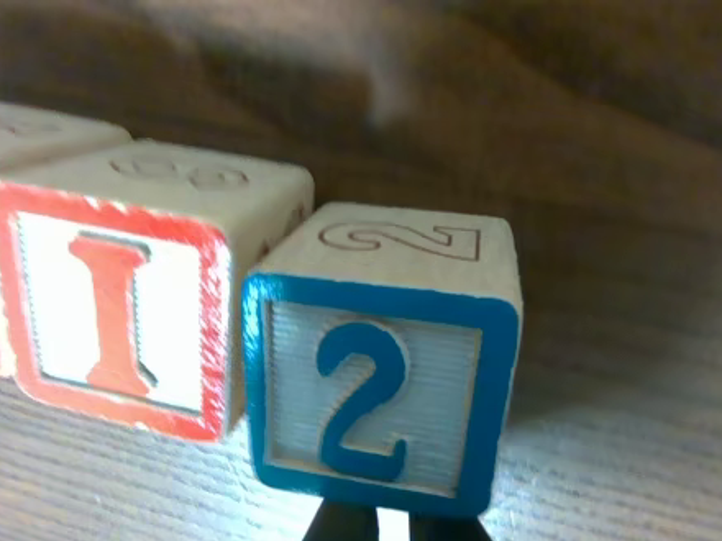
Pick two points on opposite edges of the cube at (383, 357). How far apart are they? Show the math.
Real span ≈ 2.9 cm
Edges: (245, 344), (513, 371)
Span in the image = √((513 − 245)² + (371 − 344)²) = 269 px
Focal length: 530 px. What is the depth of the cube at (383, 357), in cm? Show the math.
Depth = focal length × real span / span in the image = 530 × 2.9 / 269 = 5.7 cm
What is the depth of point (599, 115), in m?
0.071
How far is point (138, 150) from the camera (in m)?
0.078
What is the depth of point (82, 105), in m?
0.084
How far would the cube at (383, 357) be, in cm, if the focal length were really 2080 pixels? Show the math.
Depth = focal length × real span / span in the image = 2080 × 2.9 / 269 = 22.4 cm
